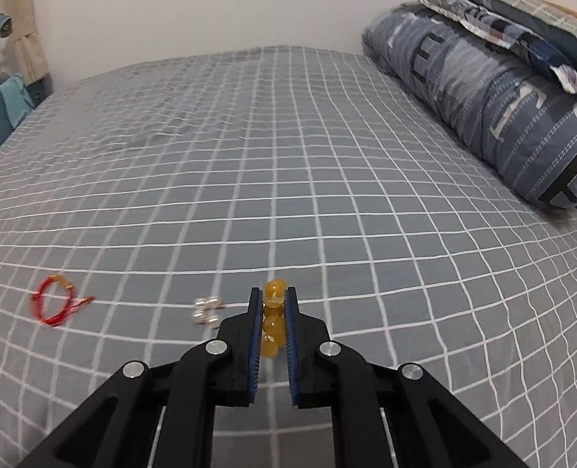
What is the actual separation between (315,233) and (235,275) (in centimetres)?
9.7

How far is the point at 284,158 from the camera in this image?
406mm

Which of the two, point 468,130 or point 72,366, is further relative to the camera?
point 468,130

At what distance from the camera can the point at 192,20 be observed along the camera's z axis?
0.701 meters

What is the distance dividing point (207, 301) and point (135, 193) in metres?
0.222

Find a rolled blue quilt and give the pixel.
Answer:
[492, 97]

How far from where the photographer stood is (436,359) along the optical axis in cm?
18.2

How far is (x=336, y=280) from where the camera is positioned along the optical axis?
0.787ft

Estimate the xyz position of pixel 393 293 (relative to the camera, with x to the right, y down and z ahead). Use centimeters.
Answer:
(9.8, 5.5, 23.0)

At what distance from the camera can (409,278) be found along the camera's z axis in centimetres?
24.1

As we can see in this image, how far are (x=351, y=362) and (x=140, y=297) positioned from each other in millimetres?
214

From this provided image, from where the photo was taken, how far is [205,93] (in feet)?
2.045

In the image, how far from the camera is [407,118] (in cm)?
56.4

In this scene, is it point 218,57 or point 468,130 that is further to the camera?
point 218,57

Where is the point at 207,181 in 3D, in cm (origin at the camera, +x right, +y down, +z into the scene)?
(-11.1, -7.2, 35.3)

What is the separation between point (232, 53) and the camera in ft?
2.599

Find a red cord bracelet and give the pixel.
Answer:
(52,304)

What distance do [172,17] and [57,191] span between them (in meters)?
0.812

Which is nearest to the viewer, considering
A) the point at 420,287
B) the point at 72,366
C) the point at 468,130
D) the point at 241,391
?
the point at 241,391
